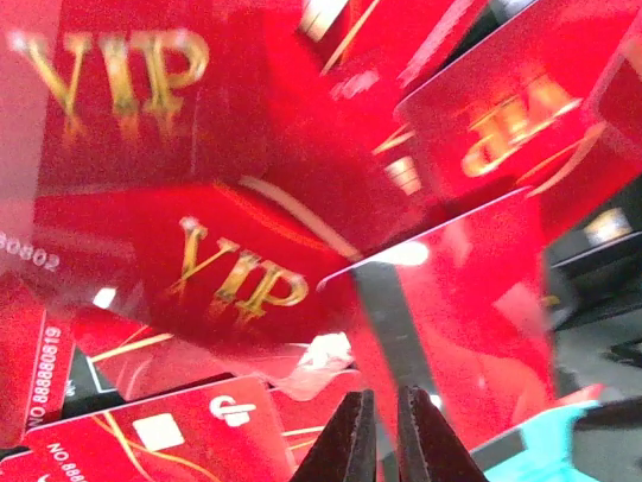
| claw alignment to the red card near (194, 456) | 5 cm to the left, then 3 cm down |
